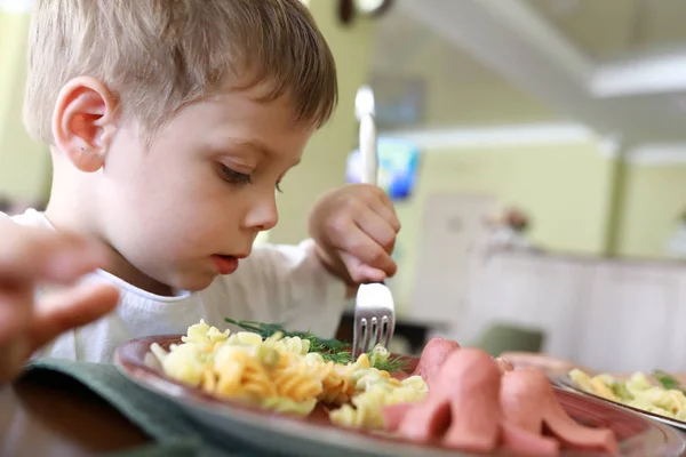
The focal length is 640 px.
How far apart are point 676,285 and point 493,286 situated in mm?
1314

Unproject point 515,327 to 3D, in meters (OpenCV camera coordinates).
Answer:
(0.70, 0.40, 2.61)

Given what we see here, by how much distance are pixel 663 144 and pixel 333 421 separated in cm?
660

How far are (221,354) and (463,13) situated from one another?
3599 mm

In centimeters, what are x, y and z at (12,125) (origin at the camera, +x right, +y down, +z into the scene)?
(-236, -74, 456)

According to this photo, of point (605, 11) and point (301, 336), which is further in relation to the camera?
point (605, 11)

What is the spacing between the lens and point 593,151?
6344 millimetres

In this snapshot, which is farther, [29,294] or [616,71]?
[616,71]

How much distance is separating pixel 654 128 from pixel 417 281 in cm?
320

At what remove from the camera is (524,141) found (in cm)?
675

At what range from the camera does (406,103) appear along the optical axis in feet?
19.9

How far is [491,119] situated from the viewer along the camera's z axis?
6449mm

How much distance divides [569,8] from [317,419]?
413cm

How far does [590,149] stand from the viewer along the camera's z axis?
20.9 ft

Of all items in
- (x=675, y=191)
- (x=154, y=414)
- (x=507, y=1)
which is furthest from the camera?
(x=675, y=191)

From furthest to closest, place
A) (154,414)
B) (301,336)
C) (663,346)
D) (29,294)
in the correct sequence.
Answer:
(663,346)
(301,336)
(154,414)
(29,294)

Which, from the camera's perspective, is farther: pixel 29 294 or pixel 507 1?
pixel 507 1

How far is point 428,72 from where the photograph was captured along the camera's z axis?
5.11 metres

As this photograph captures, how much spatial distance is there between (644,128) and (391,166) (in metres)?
2.50

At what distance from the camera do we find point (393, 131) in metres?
7.27

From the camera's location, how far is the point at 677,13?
12.7 ft

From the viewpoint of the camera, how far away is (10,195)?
4.63m

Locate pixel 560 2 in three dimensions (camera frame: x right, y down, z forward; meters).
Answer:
(1.32, -1.37, 3.86)
